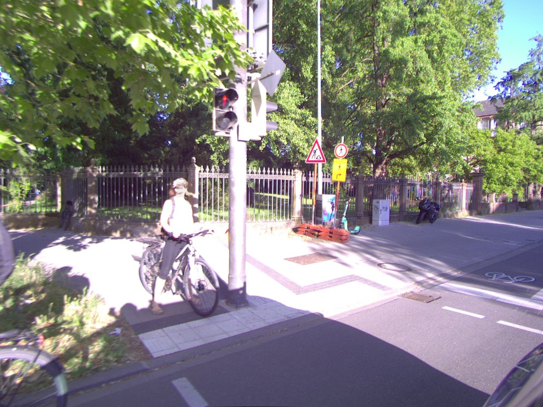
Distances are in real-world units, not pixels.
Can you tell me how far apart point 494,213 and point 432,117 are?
33.4 feet

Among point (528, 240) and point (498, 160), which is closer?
point (528, 240)

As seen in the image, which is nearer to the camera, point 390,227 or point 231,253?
point 231,253

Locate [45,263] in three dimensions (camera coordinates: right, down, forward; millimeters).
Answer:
(-4435, 1131, 6422)

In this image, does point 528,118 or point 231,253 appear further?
point 528,118

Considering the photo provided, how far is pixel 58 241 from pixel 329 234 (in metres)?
7.54

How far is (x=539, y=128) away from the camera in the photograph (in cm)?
5140

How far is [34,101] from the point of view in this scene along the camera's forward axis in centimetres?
404

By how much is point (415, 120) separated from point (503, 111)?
41.9 metres

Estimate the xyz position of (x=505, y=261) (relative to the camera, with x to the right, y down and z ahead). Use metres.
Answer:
(5.64, 1.35, 8.46)

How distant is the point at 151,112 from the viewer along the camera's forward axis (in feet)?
14.9

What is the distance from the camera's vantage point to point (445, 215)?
19.3 m

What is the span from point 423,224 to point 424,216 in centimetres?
57

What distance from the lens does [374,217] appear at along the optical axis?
46.4ft

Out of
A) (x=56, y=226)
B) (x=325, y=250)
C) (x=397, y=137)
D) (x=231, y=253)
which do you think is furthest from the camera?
(x=397, y=137)

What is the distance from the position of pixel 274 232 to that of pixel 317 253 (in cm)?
279

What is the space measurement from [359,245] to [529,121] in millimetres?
57503

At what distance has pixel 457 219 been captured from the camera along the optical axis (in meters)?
17.8

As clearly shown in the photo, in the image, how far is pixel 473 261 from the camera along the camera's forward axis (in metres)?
8.37

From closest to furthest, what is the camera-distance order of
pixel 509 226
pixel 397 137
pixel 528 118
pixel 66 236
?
pixel 66 236
pixel 509 226
pixel 397 137
pixel 528 118

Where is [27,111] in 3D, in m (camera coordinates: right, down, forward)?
(-2.83, -1.03, 3.76)

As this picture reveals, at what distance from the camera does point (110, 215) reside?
10355 millimetres

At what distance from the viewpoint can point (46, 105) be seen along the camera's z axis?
409cm
